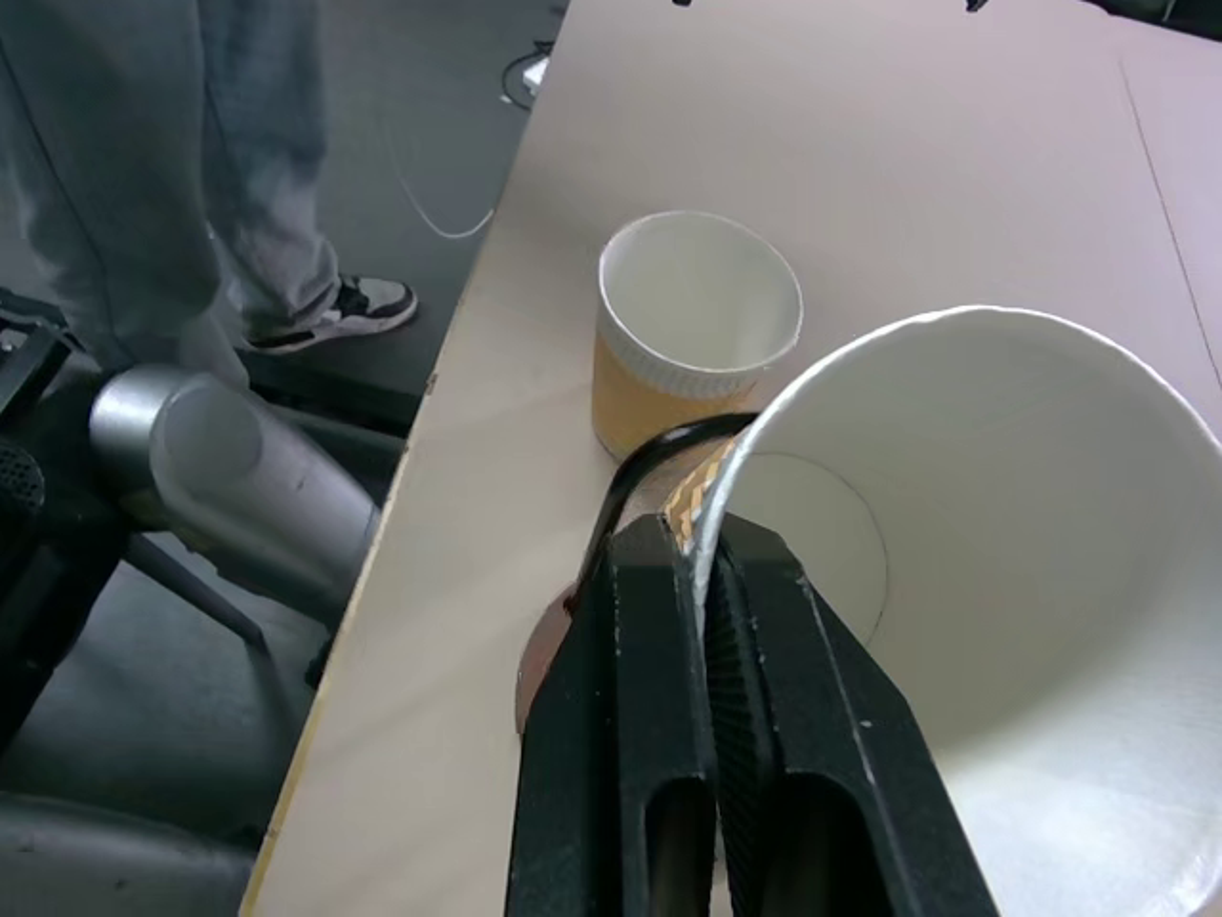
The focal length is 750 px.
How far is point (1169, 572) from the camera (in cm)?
10.1
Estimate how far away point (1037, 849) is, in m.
0.104
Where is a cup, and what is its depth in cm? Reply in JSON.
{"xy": [701, 300], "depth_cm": 29.3}
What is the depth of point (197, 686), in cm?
97.4
